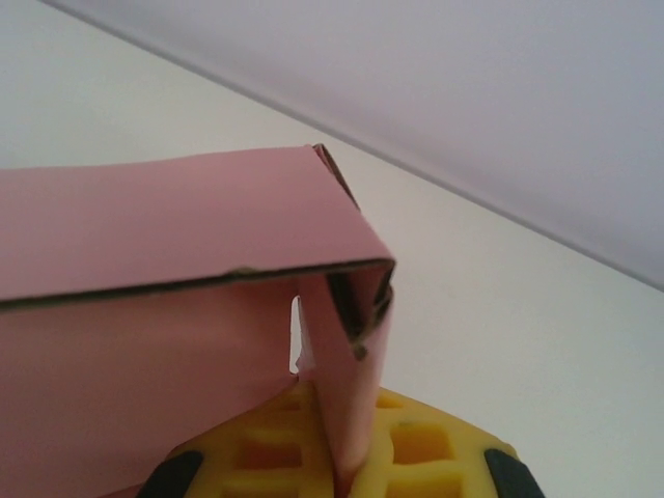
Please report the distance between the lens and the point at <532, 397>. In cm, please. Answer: 32.0 cm
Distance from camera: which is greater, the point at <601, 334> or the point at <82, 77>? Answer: the point at <601, 334>
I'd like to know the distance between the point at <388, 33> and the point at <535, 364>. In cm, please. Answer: 34.0 cm
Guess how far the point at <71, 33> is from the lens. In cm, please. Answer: 38.0 cm
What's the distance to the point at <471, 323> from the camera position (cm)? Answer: 34.5 cm
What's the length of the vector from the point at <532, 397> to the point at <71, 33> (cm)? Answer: 52.3 cm
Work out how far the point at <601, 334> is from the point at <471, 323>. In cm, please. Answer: 16.7 cm
